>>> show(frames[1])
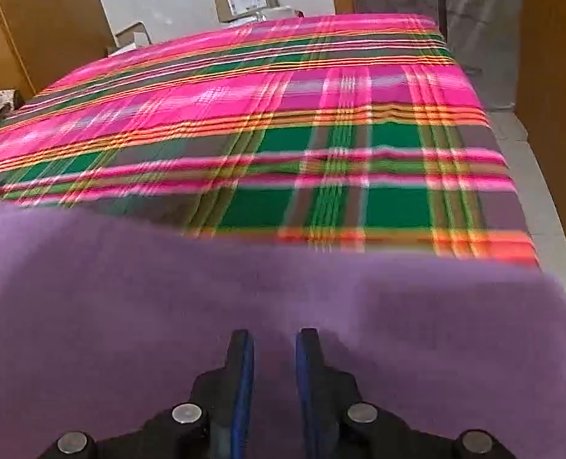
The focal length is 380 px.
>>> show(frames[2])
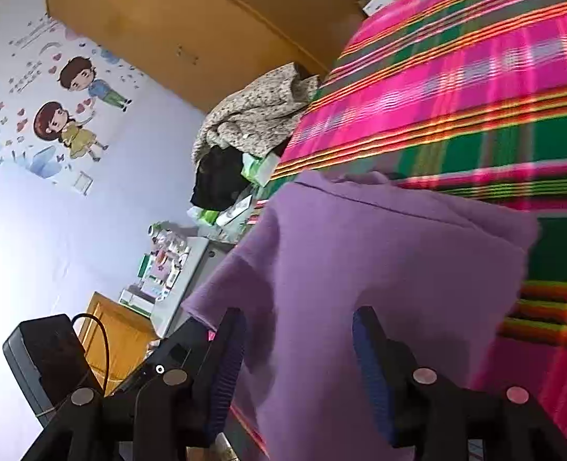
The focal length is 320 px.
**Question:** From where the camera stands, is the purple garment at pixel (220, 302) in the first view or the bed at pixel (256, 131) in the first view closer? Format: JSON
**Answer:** {"estimate": "purple garment"}

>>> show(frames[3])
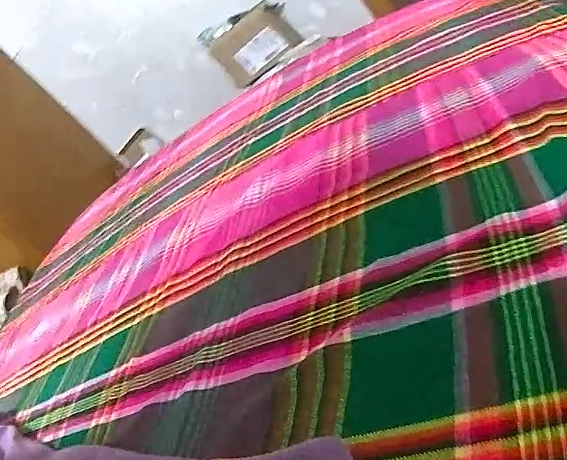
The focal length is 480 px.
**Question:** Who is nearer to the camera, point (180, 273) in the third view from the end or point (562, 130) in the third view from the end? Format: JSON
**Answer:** {"estimate": "point (180, 273) in the third view from the end"}

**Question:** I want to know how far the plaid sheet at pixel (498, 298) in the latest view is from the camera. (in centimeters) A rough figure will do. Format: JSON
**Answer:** {"estimate_cm": 14}

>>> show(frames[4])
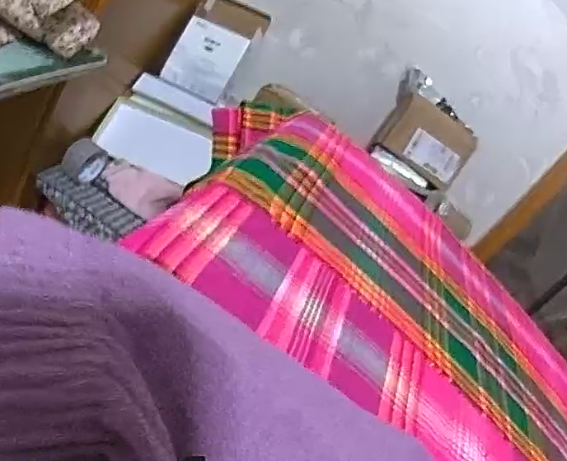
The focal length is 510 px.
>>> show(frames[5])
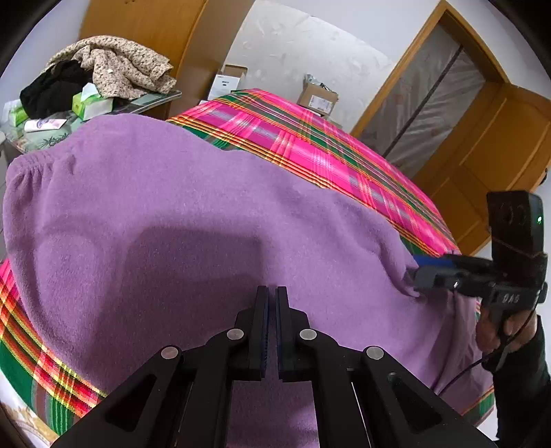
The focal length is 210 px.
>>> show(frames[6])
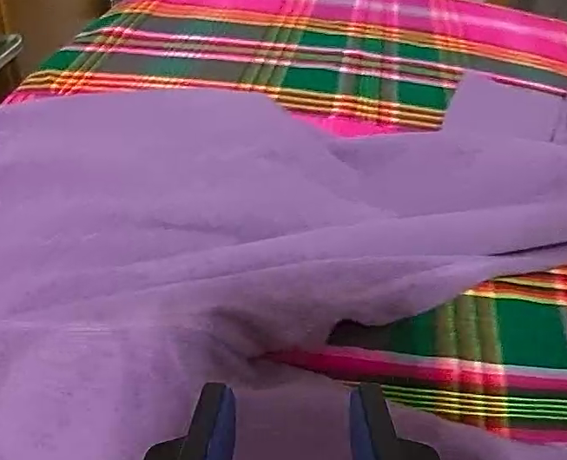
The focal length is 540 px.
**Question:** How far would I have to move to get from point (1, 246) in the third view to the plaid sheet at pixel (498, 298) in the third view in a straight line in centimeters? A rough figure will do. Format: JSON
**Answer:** {"estimate_cm": 126}

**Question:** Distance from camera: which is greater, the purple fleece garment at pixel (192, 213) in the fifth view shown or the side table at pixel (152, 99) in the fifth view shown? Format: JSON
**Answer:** {"estimate": "side table"}

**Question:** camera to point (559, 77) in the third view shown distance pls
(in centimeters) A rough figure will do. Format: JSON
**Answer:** {"estimate_cm": 21}

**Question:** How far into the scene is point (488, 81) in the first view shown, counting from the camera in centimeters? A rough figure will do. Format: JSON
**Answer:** {"estimate_cm": 151}

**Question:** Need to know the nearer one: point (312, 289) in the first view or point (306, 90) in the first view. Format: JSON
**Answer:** {"estimate": "point (312, 289) in the first view"}

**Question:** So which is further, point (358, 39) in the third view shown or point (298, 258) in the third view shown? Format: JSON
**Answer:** {"estimate": "point (358, 39) in the third view shown"}

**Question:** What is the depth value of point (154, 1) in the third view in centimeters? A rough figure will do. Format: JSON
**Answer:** {"estimate_cm": 127}

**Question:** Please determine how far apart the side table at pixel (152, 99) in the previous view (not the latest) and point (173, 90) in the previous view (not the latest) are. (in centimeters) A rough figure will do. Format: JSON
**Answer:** {"estimate_cm": 14}

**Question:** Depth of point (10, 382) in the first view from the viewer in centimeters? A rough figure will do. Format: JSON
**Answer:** {"estimate_cm": 14}

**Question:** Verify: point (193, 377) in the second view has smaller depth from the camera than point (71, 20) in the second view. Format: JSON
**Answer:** {"estimate": true}

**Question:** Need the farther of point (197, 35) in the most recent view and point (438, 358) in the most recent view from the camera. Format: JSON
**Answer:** {"estimate": "point (197, 35) in the most recent view"}

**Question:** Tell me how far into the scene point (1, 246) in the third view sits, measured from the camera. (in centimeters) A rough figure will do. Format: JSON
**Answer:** {"estimate_cm": 111}

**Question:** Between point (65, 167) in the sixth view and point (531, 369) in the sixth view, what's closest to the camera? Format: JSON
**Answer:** {"estimate": "point (531, 369) in the sixth view"}

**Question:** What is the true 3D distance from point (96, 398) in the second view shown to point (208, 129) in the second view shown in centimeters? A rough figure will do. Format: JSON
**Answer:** {"estimate_cm": 105}

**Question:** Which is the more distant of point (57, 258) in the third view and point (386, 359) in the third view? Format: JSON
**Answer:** {"estimate": "point (57, 258) in the third view"}

